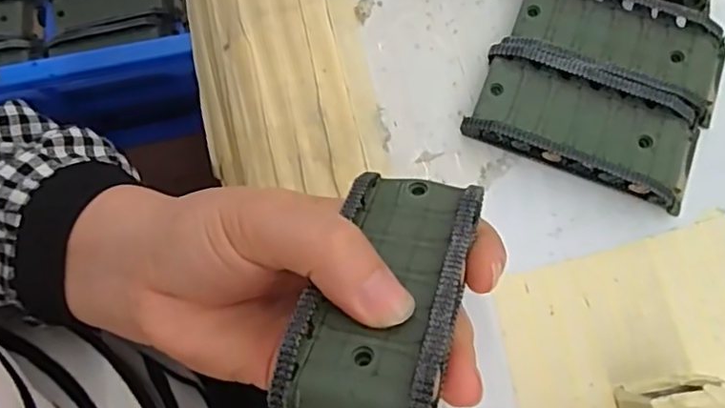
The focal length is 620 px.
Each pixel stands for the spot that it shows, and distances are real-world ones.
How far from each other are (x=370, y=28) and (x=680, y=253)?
16.9 centimetres

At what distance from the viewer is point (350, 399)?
0.542 feet

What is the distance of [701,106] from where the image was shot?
0.26 metres

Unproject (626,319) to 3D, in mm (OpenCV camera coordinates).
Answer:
(108, 47, 257)

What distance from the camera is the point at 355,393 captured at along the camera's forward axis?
0.17 meters

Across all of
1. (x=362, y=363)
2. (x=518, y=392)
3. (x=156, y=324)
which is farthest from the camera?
(x=518, y=392)

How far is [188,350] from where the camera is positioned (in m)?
0.22

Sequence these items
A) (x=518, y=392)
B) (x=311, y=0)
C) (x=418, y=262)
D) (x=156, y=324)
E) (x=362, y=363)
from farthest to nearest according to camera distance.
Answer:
(x=311, y=0) → (x=518, y=392) → (x=156, y=324) → (x=418, y=262) → (x=362, y=363)

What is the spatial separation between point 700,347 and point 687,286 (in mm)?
24

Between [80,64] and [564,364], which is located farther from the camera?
[80,64]

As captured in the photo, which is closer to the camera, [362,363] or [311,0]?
[362,363]

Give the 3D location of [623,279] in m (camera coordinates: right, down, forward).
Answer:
(0.109, 0.031, 0.261)

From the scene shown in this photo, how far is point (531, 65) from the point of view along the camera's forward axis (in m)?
0.27

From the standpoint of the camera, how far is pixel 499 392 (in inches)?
9.83

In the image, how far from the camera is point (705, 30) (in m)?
0.27

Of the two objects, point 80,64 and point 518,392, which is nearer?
point 518,392

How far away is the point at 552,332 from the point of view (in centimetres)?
25.6

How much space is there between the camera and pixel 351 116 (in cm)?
27.2

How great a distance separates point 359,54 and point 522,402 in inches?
6.47

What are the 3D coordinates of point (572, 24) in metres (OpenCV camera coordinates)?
(0.097, -0.083, 0.277)

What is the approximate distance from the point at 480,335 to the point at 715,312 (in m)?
0.10

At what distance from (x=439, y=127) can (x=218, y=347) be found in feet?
0.44
